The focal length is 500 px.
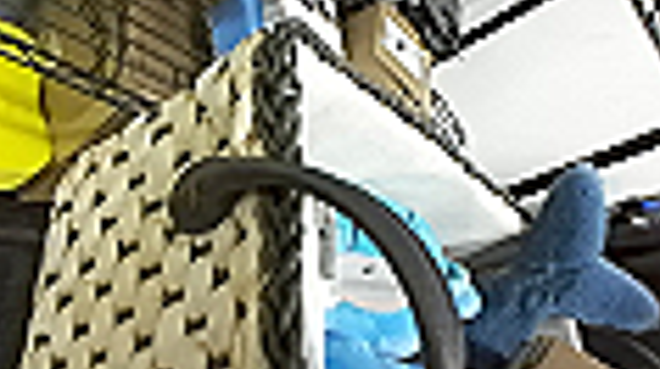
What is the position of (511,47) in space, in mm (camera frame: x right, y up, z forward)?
(555, 417, 1532)

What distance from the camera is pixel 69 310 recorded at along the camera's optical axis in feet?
0.75

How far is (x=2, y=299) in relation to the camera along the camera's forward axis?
95.1 cm

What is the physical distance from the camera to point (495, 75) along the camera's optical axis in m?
1.63

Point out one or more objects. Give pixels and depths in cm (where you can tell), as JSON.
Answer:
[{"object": "woven basket", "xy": [153, 299], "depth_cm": 19.9}, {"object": "dark curved handle", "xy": [377, 220]}]

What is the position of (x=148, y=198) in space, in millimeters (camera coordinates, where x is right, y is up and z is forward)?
(-81, -6, 224)

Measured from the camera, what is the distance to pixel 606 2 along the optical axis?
141.3 cm

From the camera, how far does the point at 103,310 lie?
0.21m

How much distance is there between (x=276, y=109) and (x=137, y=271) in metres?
0.09

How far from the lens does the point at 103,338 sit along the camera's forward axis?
0.684 feet

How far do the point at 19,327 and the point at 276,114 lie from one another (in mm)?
981

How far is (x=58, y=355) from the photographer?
0.22 m

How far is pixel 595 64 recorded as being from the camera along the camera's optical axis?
1.63 m
